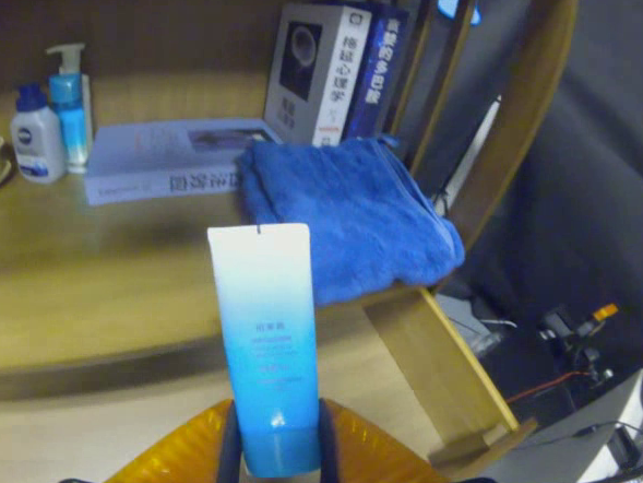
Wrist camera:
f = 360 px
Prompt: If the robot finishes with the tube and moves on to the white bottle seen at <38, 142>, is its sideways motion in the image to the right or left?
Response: left

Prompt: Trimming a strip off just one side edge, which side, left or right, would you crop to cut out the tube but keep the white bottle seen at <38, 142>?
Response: right

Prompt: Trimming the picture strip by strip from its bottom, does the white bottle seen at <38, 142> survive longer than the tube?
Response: yes

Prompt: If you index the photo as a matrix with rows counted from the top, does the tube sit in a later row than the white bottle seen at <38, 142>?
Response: yes

